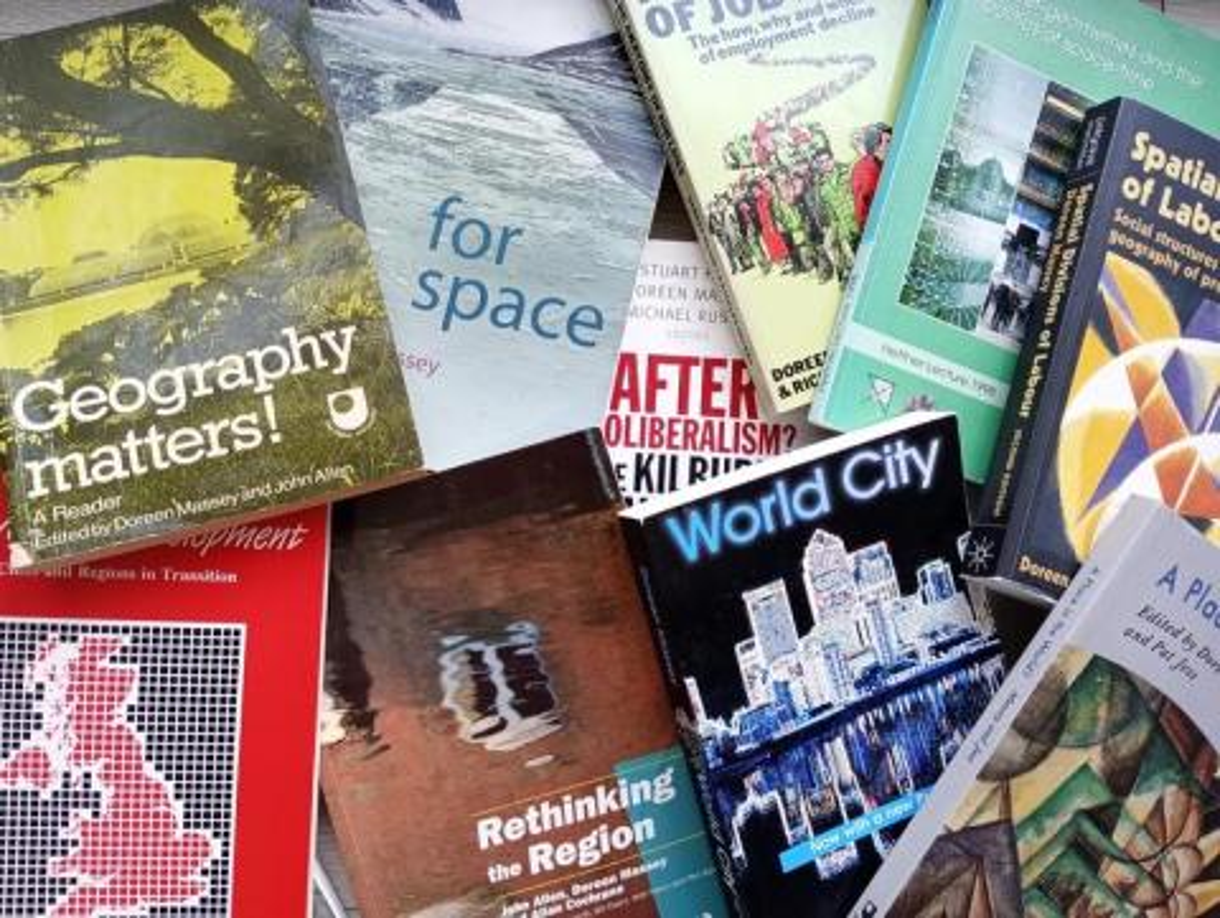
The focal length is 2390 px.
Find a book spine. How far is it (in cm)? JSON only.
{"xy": [1061, 329], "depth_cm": 103.1}
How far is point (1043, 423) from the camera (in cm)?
102.7
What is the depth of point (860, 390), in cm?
104.5
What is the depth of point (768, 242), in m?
1.047
